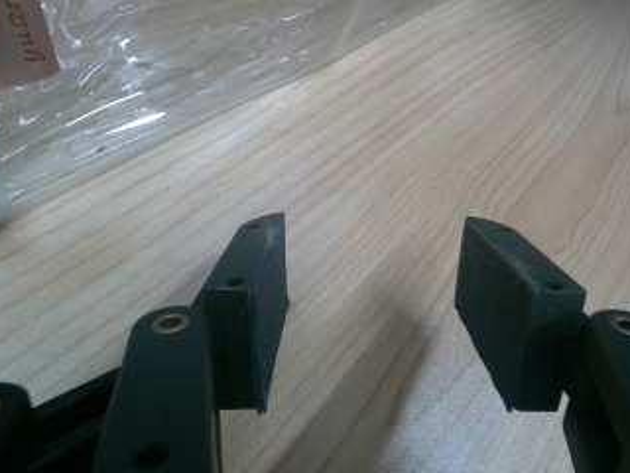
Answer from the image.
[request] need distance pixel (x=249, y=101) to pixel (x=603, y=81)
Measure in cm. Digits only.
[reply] 17.6
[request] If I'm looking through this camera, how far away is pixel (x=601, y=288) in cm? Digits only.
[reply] 13.4
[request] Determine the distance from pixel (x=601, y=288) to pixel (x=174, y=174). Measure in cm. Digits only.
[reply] 13.8
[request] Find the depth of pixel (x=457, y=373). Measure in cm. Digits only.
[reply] 10.9
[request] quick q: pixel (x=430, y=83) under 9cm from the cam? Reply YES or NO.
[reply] NO
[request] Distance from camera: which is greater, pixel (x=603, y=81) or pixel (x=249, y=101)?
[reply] pixel (x=603, y=81)
